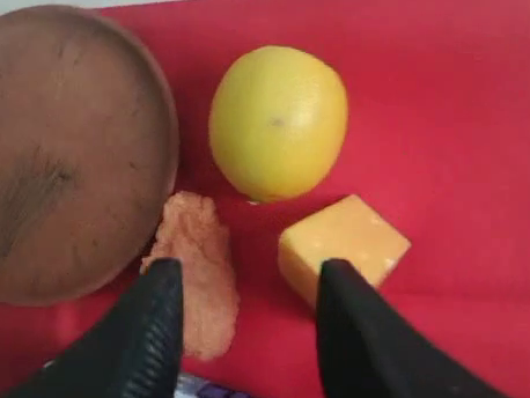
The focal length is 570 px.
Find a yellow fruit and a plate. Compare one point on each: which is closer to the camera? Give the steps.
Yellow fruit: at (280, 123), depth ≈ 21.1 cm
Plate: at (36, 153), depth ≈ 28.9 cm
Depths: 21.1 < 28.9
Closer: yellow fruit
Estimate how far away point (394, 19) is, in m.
0.257
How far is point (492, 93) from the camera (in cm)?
24.2
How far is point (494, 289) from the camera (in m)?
0.233
